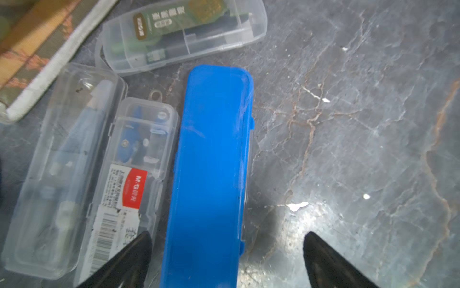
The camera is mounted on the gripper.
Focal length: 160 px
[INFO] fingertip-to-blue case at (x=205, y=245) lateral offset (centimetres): 1.5 to the left
